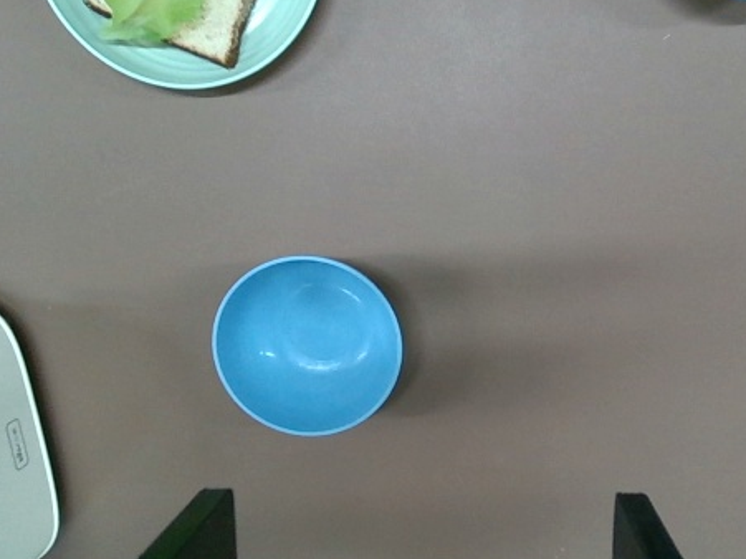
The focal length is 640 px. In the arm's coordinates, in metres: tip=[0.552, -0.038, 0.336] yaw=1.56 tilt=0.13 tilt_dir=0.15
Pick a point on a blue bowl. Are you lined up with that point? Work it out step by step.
Blue bowl: at (306, 334)
Going straight down, the gripper lands at: (446, 250)
Error right in the image: about -0.109 m
Error up in the image: about -0.062 m
Image right, in the arm's axes = (cos(yaw), sin(yaw)) = (cos(1.56), sin(1.56)) = (0.011, 1.000)
Image up, in the arm's axes = (-sin(yaw), cos(yaw)) = (-1.000, 0.011)
Move = error right * image right + error up * image up = -0.109 * (0.011, 1.000) + (-0.062) * (-1.000, 0.011) = (0.061, -0.110) m
Target = tip + move = (0.552, -0.038) + (0.061, -0.110) = (0.613, -0.148) m
Length of the move = sqrt(0.061^2 + (-0.110)^2) = 0.126 m
Lined up (within 0.02 m)? 0.126 >= 0.02, so no
